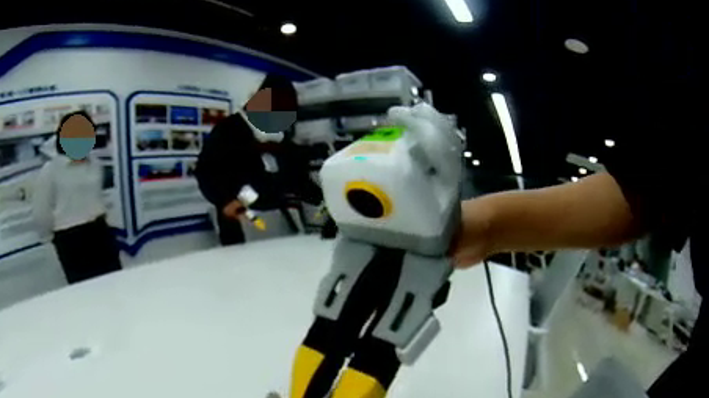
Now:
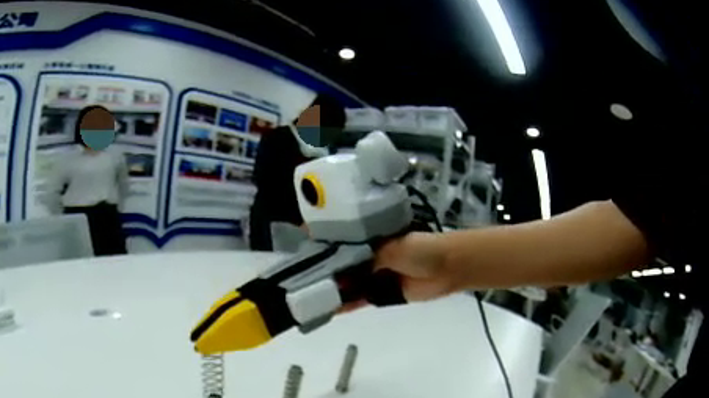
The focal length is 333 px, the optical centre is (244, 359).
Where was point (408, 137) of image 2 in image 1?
[364, 101]
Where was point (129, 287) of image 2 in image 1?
[106, 316]
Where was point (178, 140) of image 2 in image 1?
[132, 146]
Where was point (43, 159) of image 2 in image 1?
[1, 192]
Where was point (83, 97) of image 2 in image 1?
[30, 123]
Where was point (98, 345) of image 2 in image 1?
[83, 391]
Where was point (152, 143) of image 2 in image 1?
[108, 154]
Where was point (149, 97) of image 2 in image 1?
[97, 109]
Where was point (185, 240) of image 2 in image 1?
[157, 243]
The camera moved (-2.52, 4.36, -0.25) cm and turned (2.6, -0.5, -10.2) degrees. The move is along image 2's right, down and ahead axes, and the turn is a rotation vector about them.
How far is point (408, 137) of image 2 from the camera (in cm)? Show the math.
Match in image 1: (364, 101)
Lens distortion: too large to triangulate
Estimated depth ≈ 186.5 cm
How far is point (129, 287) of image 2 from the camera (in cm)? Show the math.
Match in image 1: (106, 316)
Lens distortion: too large to triangulate
Estimated depth ≈ 69.2 cm
